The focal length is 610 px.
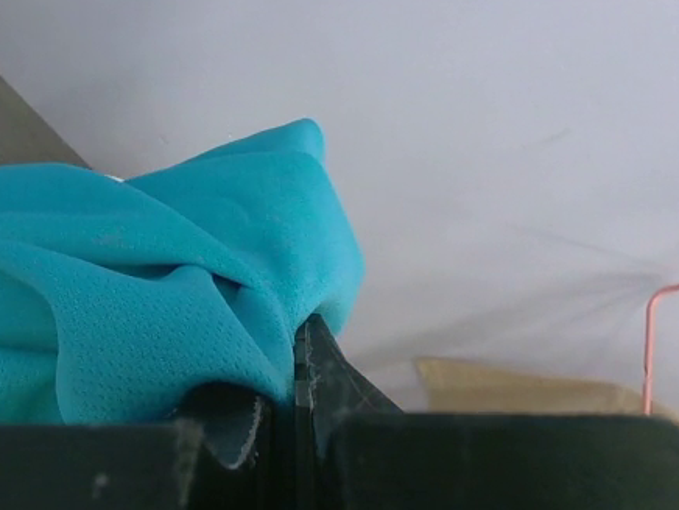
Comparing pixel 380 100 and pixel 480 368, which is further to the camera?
pixel 480 368

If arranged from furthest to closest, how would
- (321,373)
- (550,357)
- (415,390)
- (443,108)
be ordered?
(415,390)
(550,357)
(443,108)
(321,373)

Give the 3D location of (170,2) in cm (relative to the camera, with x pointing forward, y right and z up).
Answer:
(44.2, -12.5, 18.6)

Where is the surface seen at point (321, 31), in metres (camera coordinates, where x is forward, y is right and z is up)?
(0.411, -0.012, 0.150)

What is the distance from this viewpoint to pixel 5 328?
0.350ft

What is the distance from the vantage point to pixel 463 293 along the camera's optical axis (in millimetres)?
507

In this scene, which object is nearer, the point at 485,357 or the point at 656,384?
the point at 656,384

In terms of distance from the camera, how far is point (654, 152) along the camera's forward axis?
0.38 m

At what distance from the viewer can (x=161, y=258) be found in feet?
0.36

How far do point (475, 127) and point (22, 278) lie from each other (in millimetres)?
353

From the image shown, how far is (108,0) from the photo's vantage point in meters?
0.46

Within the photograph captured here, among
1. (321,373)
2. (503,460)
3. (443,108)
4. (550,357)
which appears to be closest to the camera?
(503,460)

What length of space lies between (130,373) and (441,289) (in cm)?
43.9

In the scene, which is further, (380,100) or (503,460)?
(380,100)

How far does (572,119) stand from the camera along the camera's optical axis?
38.2cm

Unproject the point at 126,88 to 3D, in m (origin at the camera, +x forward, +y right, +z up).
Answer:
(0.514, -0.183, 0.143)

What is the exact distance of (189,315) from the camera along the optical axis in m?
0.10

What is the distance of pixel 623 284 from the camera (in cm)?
44.1

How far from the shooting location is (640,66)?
349 millimetres

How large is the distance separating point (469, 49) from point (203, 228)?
11.74 inches

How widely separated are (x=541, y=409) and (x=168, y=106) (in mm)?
386

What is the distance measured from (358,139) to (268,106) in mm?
76

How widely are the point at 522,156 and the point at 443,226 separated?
0.09m
